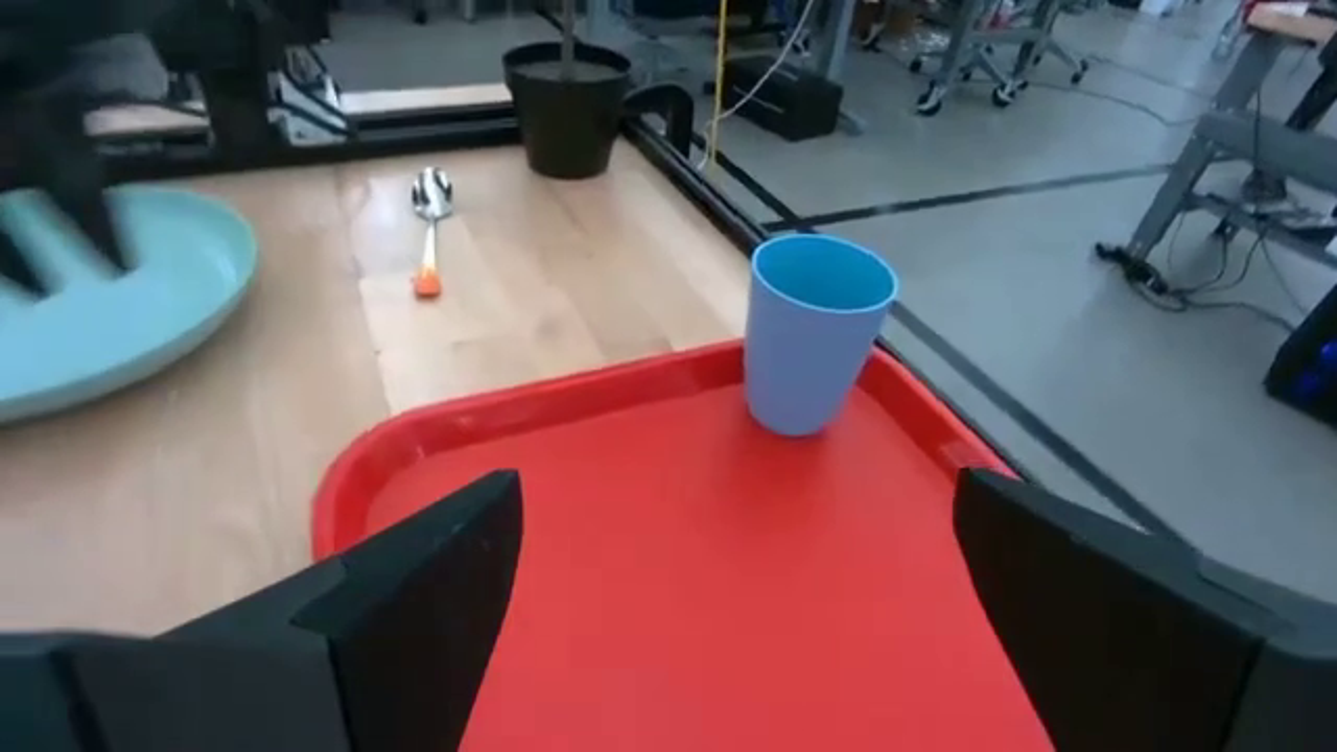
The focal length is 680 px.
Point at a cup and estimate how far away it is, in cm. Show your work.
Position in the image: (824, 283)
Opposite edges: (758, 422), (841, 239)
Apparent size = √((841 − 758)² + (422 − 239)²) = 201 px
Actual size ≈ 11.6 cm
Distance = focal length × actual size / apparent size = 680 × 11.6 / 201 = 39.2 cm
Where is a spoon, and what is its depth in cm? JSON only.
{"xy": [433, 189], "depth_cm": 57.1}
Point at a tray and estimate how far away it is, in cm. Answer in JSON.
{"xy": [744, 615], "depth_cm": 31.6}
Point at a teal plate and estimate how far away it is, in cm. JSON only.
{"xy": [95, 337], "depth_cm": 41.6}
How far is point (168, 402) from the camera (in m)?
0.384
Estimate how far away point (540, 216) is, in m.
0.587
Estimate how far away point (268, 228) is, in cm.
53.3
